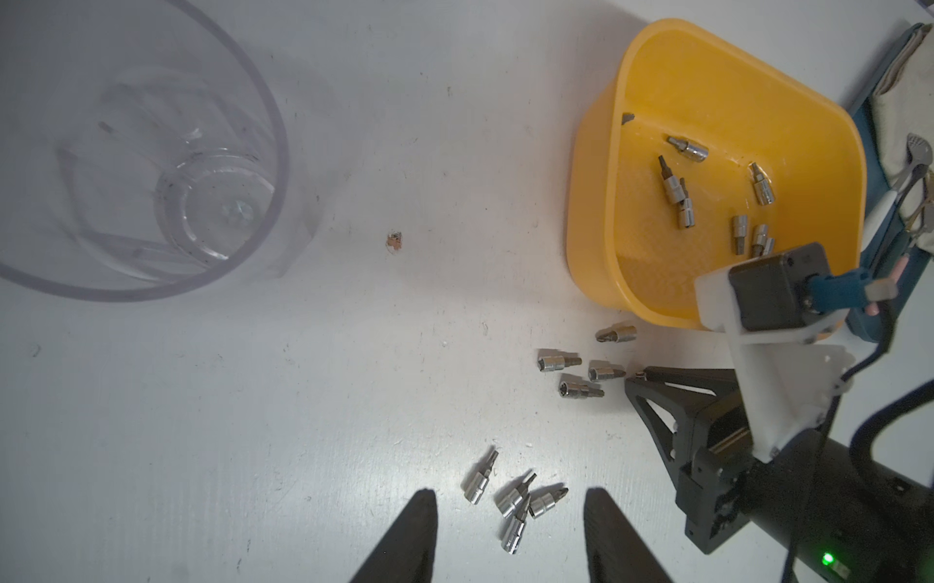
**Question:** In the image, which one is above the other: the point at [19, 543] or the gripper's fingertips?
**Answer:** In the image, the gripper's fingertips are above the point at [19, 543].

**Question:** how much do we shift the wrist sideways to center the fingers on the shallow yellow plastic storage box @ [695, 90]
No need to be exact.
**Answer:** Looks like 15 cm to the right.

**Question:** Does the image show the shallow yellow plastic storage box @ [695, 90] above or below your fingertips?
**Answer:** In the image, the shallow yellow plastic storage box @ [695, 90] is above the fingertips.

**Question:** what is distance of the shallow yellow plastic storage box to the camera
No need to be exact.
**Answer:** The shallow yellow plastic storage box sits about 23 cm away.

